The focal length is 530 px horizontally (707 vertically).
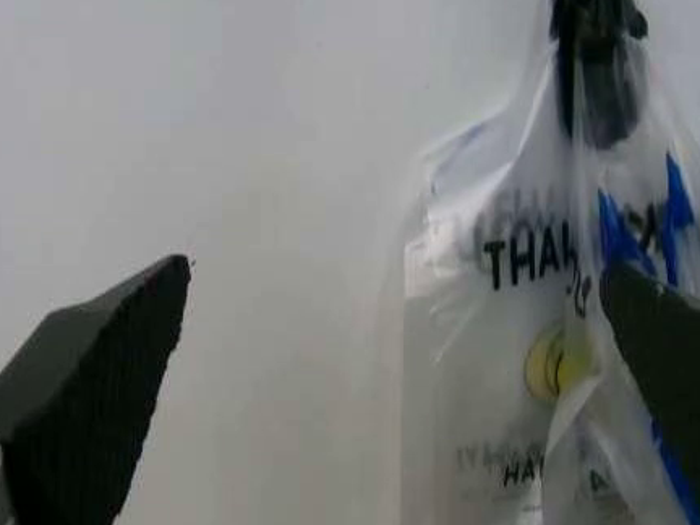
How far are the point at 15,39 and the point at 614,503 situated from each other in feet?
1.803

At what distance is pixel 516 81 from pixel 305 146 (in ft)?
0.596

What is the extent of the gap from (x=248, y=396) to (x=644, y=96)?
0.368m

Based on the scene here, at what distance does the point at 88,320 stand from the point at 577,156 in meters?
0.416

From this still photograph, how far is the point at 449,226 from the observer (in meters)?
0.414

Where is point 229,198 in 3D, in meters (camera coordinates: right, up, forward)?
(-0.098, 0.039, 0.428)

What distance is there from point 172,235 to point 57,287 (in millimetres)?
97

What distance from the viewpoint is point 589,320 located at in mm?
436

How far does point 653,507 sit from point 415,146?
0.979 feet

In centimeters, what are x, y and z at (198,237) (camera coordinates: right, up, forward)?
(-12.4, 1.5, 42.9)

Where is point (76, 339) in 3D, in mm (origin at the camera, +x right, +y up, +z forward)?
(-47, -10, 90)

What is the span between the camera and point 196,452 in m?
0.451

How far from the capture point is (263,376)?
0.450 metres

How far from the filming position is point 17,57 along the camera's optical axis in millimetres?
395

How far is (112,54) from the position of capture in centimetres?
40.3

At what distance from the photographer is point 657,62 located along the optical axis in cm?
45.8

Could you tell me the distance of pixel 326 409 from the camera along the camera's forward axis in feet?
1.511

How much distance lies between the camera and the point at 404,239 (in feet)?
1.476
